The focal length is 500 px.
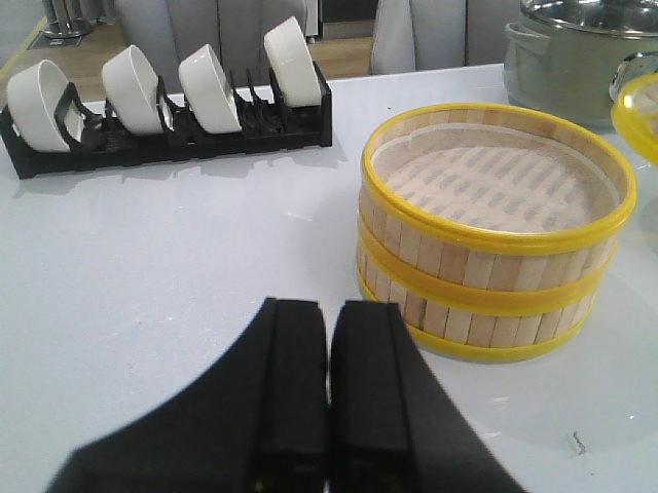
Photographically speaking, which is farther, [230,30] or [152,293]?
[230,30]

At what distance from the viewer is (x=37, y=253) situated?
0.52 meters

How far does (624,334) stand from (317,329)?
0.43m

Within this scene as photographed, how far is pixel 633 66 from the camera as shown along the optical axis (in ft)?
2.14

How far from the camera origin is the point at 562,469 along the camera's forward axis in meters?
0.34

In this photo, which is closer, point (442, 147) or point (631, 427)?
point (631, 427)

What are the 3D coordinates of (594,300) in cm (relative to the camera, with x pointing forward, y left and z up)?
(46.7, -24.3, -7.0)

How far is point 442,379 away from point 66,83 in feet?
1.98

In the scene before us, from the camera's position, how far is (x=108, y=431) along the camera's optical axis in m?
0.37

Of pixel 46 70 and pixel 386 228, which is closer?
pixel 386 228

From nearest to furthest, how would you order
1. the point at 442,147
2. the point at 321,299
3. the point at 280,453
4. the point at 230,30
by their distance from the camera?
the point at 280,453 → the point at 321,299 → the point at 442,147 → the point at 230,30

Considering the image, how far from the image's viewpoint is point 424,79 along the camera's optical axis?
89.1 cm

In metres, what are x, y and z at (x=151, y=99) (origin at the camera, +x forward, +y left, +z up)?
(0.647, 0.227, 0.159)

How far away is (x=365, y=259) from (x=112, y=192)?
0.34 metres

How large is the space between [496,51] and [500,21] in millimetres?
62

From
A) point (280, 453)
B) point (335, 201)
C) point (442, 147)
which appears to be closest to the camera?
point (280, 453)

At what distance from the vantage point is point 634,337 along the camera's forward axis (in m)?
0.43

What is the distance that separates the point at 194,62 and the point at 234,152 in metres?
0.12

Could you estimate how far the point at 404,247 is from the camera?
38.7 centimetres

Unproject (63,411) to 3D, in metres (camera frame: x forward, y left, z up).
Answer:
(0.379, 0.199, -0.140)

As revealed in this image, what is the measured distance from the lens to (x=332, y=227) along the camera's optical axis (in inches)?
21.93

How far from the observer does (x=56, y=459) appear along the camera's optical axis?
1.148ft

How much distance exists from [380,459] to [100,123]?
727 millimetres
